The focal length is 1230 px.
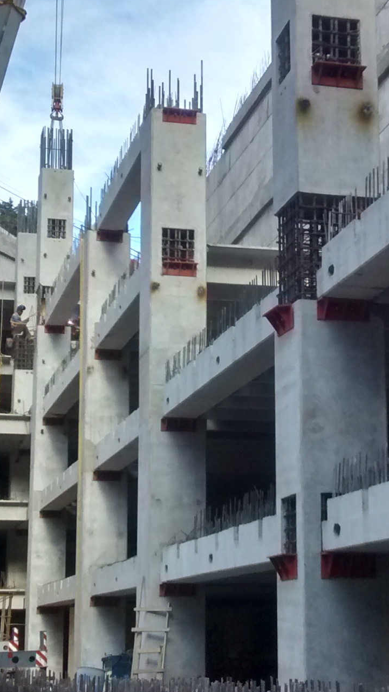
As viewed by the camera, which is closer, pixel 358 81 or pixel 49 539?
pixel 358 81

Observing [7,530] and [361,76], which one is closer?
[361,76]

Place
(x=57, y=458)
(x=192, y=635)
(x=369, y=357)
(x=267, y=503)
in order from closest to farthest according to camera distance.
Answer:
(x=369, y=357), (x=267, y=503), (x=192, y=635), (x=57, y=458)

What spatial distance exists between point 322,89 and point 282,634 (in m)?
9.49

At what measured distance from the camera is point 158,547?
29.1m

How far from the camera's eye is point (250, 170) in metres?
46.3

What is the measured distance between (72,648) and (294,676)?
21.4m

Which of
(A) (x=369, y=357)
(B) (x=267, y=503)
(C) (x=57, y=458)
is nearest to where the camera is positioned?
(A) (x=369, y=357)

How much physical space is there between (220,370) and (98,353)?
13.1 m

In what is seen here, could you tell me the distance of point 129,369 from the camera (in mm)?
38584

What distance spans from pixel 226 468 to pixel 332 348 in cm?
1832

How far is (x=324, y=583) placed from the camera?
19.7 meters

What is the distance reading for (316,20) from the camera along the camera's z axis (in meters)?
21.9

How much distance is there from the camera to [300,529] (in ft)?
65.5

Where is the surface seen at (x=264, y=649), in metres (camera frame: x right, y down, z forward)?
(2.19, 9.54, 38.51)

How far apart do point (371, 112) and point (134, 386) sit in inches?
812

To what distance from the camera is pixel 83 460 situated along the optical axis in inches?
1437

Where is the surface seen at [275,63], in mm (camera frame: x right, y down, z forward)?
(1510, -5234, 22733)

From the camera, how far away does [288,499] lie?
2060cm

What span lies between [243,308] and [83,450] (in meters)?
6.30

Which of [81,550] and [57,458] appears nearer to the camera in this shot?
[81,550]

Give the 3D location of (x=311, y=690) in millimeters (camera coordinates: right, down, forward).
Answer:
(1064, 3128, 11106)

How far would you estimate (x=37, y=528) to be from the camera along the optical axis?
45.7 metres
